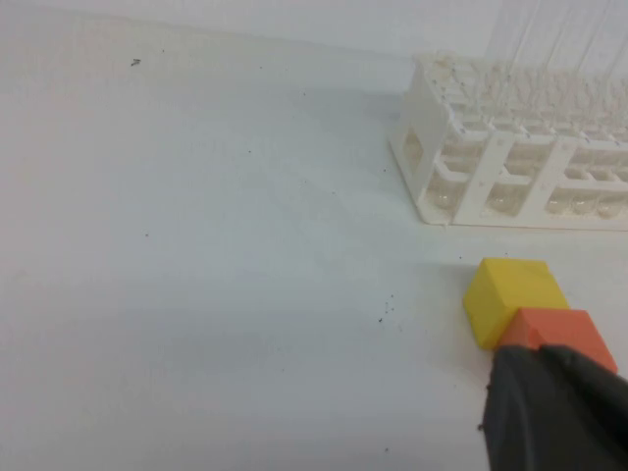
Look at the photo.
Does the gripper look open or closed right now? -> Can't tell; too little is visible.
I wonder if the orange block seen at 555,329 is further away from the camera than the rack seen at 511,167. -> No.
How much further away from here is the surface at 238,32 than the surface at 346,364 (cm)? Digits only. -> 31.1
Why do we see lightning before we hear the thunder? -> Light travels much faster through air than sound does.
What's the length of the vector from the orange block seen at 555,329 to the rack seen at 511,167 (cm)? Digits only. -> 13.2
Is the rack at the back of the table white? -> Yes, it's white.
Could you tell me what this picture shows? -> A pale tabletop holds a white rack with thin clear tubes or rods standing in it, along with a yellow block and an orange-red block near a dark object at the lower right corner.
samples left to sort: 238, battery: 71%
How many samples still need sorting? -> 238 samples
